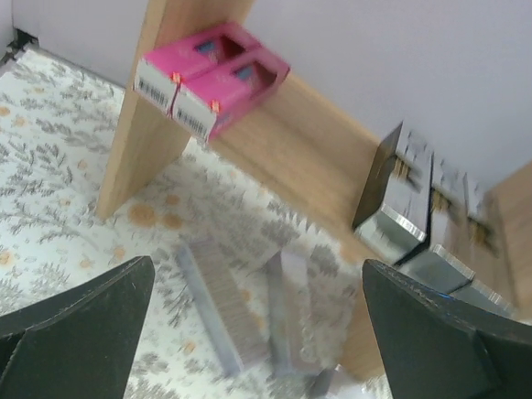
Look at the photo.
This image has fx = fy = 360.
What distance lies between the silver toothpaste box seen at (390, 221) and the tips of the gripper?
18.6 centimeters.
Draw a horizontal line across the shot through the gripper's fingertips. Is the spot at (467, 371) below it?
Yes.
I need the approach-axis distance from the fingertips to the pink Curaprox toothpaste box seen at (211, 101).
16.6 centimeters.
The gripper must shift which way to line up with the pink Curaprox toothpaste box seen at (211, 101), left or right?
Left.
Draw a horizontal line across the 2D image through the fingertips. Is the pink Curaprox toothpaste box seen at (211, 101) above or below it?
Above.
